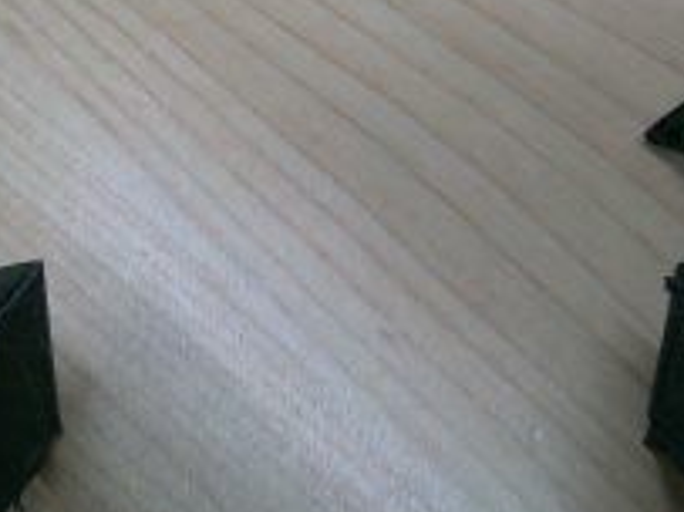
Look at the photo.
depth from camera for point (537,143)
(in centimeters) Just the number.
12.4
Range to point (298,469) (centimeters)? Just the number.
9.8
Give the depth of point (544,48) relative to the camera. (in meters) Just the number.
0.133
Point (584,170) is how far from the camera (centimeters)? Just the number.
12.2
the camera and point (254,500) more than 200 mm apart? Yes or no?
no
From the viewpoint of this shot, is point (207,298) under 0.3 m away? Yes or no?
yes
